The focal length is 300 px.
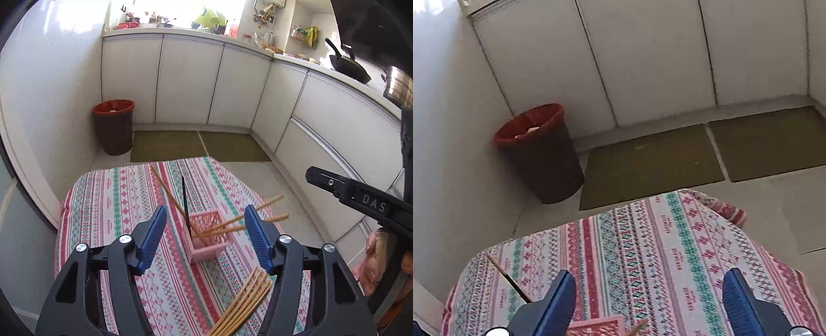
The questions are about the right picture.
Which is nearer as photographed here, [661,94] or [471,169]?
[471,169]

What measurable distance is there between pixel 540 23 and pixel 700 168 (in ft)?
2.501

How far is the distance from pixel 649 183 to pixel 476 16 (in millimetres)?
905

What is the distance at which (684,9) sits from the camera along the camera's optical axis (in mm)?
920

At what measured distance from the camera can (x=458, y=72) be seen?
87.1cm

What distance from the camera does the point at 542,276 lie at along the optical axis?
0.483 metres

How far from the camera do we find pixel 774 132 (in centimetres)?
103.7

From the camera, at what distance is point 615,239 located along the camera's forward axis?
0.493 m

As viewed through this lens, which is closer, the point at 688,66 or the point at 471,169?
the point at 471,169

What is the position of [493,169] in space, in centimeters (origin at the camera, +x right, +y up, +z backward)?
(-43.6, 0.1, -98.9)

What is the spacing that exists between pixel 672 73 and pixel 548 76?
0.459 metres

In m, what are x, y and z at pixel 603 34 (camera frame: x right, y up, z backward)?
(-0.066, 0.470, -0.992)

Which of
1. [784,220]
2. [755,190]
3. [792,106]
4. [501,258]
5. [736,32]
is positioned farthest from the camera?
[792,106]

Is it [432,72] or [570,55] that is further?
[570,55]

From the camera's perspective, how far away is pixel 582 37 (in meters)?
1.001

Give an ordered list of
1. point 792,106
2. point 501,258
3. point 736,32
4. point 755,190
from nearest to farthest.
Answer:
point 501,258 < point 755,190 < point 736,32 < point 792,106

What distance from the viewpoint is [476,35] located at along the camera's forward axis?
987mm

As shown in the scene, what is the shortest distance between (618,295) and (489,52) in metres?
1.019

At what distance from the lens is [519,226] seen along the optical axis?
41.61 inches

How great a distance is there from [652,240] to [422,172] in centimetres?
60.0

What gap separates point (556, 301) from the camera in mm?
98

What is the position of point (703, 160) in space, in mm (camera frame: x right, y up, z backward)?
(295, 30, -1039)

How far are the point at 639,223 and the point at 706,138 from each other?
0.731 m
